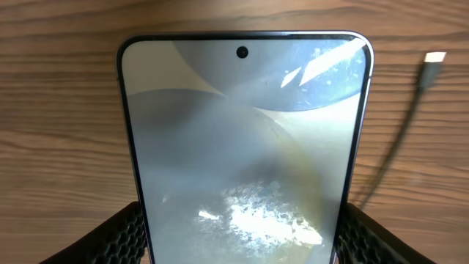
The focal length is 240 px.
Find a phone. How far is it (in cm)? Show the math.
Pixel: (245, 100)
Edges: (130, 147), (357, 147)
Span in the image = 357 − 130 = 227 px
Real span ≈ 7.5 cm
Distance from the camera = focal length × real span / span in the image = 240 × 7.5 / 227 = 7.9 cm
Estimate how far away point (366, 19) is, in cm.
17.1
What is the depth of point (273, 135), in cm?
7.7
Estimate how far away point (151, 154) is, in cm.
8.0
